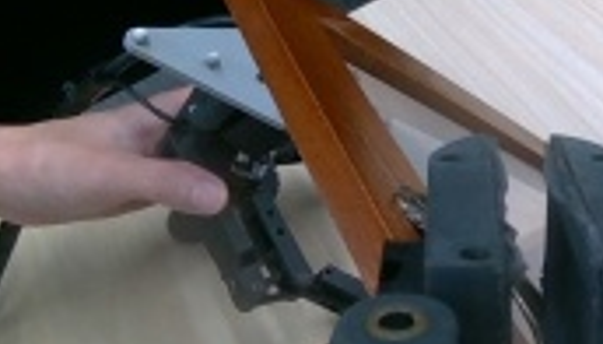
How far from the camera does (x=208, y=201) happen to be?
34.3cm

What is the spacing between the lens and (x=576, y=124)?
410 mm

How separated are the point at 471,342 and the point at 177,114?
0.308 m

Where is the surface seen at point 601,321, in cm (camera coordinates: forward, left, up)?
(7.5, -3.1, -1.6)

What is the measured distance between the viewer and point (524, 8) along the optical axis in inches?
19.54

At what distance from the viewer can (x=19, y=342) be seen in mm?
457

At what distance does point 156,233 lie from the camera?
0.478 m

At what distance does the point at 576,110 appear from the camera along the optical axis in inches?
16.47

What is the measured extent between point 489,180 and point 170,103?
11.67 inches

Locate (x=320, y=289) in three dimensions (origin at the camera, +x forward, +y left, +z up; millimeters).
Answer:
(353, -10, -53)

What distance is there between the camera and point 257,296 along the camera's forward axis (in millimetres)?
348

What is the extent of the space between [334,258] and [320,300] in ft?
0.214

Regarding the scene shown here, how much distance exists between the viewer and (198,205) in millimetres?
344

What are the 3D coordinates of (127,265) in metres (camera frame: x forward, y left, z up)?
(0.468, 0.096, -0.053)

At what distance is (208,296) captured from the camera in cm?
42.8
